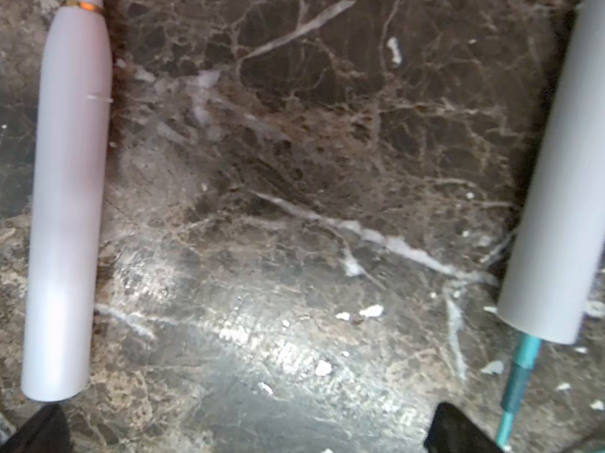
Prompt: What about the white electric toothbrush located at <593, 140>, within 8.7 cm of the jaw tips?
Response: Nope.

